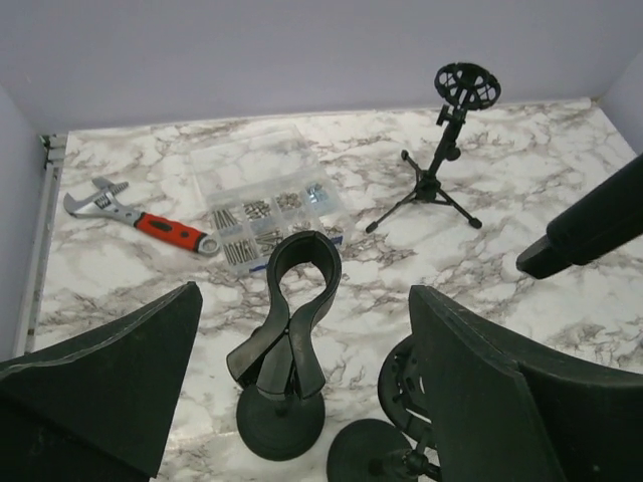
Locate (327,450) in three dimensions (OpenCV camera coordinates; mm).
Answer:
(3, 249, 476)

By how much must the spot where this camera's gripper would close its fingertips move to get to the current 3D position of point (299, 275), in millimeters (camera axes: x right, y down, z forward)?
(-30, 26, 443)

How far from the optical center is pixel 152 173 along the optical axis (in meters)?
0.659

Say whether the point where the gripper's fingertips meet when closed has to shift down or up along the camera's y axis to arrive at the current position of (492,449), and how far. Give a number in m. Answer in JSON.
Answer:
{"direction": "down", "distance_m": 0.022}

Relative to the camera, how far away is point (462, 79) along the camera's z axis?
0.555 metres

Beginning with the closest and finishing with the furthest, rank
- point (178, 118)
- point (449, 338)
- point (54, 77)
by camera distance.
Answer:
1. point (449, 338)
2. point (54, 77)
3. point (178, 118)

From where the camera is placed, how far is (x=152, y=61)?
624mm

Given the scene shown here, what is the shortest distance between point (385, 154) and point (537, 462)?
70.9cm

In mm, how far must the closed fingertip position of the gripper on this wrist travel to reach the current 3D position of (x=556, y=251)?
159

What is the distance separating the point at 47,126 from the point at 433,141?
0.705m

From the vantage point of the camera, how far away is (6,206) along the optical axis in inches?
21.89

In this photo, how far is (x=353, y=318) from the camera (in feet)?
1.858

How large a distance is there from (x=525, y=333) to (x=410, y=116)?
0.467 metres

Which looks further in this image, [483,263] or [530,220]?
[530,220]

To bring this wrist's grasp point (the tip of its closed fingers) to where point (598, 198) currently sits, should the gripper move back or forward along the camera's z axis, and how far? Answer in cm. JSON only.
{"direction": "forward", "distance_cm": 5.0}

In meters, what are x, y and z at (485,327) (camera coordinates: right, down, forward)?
(0.040, 0.020, 0.098)

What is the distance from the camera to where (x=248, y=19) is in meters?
0.597

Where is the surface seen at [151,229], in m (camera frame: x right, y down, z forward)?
(-0.260, -0.025, 0.590)

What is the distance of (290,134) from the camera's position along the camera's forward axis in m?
0.738

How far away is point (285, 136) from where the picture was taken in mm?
734

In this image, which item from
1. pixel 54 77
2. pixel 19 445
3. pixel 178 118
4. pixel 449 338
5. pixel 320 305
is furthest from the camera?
pixel 178 118

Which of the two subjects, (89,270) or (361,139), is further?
(361,139)

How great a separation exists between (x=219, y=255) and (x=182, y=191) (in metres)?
0.139

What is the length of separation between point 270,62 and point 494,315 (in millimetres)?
550

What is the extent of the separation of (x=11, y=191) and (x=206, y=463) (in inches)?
18.87

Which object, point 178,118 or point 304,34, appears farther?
point 178,118

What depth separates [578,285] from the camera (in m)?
0.636
